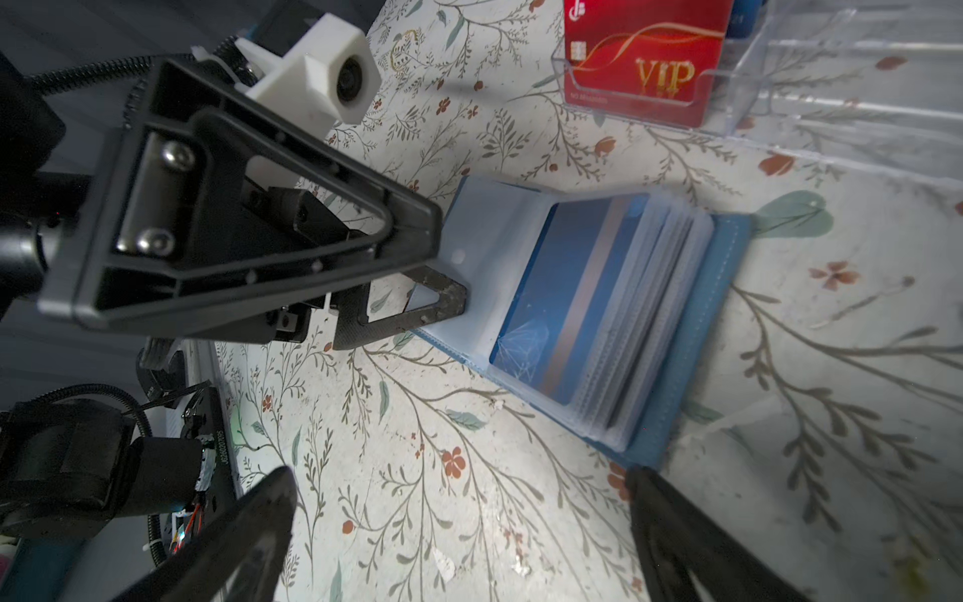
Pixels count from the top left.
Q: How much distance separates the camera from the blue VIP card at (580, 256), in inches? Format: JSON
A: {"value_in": 6.0}
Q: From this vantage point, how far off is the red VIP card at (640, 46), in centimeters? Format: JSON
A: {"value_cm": 16.3}
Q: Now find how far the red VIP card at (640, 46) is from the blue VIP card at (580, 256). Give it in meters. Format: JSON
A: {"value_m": 0.102}
